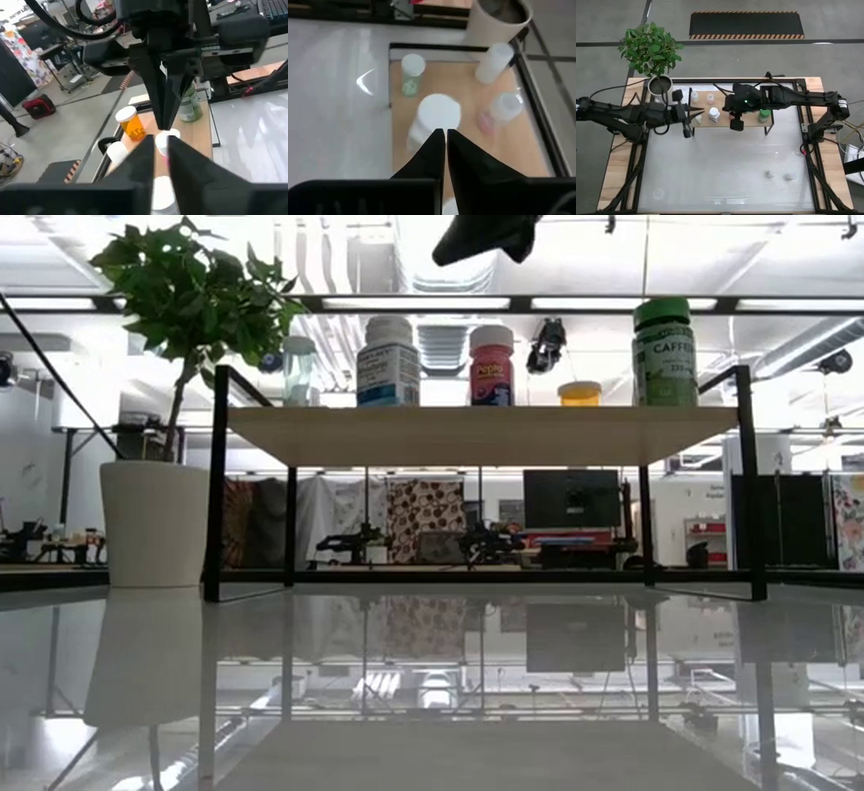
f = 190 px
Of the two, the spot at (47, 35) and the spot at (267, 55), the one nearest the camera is the spot at (267, 55).
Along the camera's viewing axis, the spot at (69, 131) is 9.3 ft out.
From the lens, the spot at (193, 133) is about 1.2 ft away.
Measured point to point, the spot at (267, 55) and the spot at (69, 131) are 9.1 ft apart.
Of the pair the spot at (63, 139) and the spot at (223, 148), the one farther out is the spot at (63, 139).
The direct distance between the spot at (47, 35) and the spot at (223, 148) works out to 13.5 ft.
